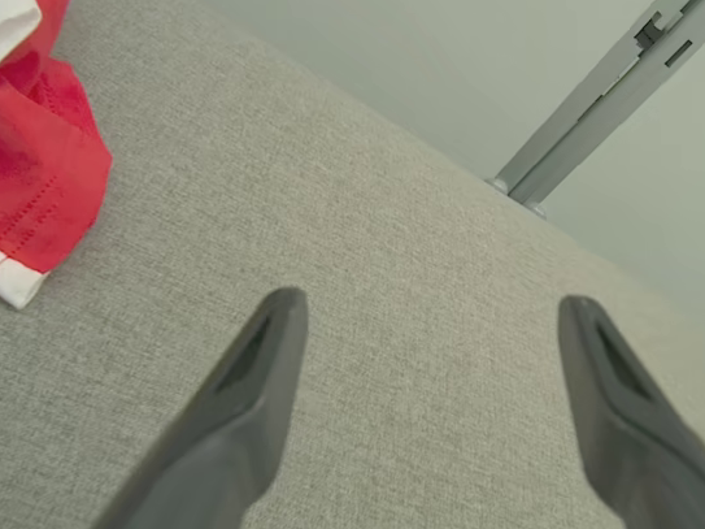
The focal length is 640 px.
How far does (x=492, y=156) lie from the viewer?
0.74m

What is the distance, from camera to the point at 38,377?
184 mm

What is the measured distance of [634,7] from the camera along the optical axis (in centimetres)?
62.0

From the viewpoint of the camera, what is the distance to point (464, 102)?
0.70m

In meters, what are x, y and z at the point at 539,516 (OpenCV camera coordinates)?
(0.074, 0.100, 0.244)

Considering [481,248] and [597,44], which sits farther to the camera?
[597,44]

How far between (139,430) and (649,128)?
2.225ft

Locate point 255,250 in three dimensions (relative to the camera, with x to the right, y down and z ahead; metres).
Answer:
(-0.038, -0.006, 0.259)

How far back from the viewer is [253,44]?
390 mm

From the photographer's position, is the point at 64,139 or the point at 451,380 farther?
the point at 451,380

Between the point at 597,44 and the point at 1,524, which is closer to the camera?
the point at 1,524

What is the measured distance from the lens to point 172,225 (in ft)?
0.80

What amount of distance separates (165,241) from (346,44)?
1.635 feet

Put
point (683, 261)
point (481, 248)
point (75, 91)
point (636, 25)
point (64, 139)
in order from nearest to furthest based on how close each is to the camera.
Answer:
point (64, 139) → point (75, 91) → point (481, 248) → point (636, 25) → point (683, 261)

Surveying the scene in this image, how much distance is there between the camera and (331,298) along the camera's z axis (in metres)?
0.26

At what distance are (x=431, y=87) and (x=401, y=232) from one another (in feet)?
1.37

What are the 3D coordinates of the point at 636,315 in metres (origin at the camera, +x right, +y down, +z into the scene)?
(0.199, 0.035, 0.428)

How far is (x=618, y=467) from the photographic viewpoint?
0.253ft

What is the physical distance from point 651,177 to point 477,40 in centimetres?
27.3

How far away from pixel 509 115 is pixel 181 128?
505 millimetres

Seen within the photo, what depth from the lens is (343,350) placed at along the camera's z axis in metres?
0.25

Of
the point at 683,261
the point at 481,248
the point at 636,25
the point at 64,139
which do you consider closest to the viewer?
the point at 64,139

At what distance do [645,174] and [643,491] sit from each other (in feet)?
2.45
